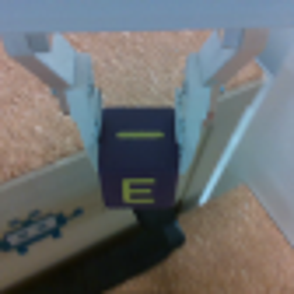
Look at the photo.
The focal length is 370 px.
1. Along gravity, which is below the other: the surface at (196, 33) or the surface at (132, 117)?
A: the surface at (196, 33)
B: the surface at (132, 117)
A
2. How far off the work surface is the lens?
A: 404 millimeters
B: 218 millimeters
B
